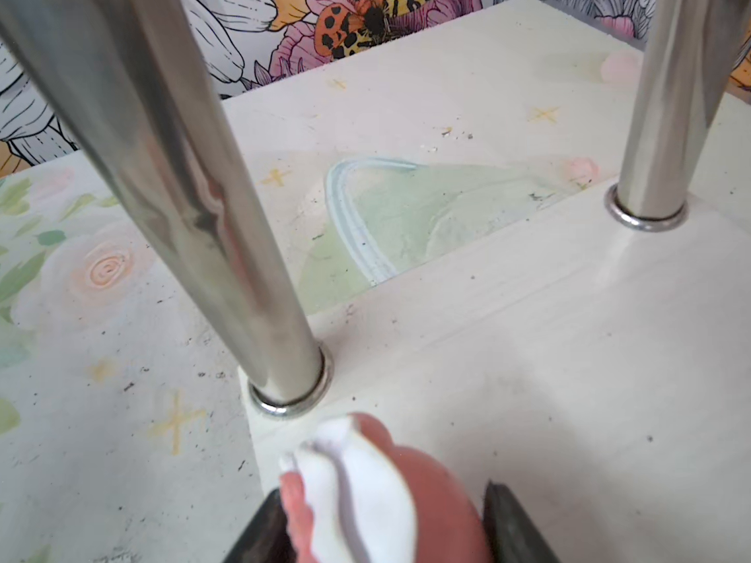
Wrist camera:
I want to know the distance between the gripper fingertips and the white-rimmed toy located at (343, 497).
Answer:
0.023 m
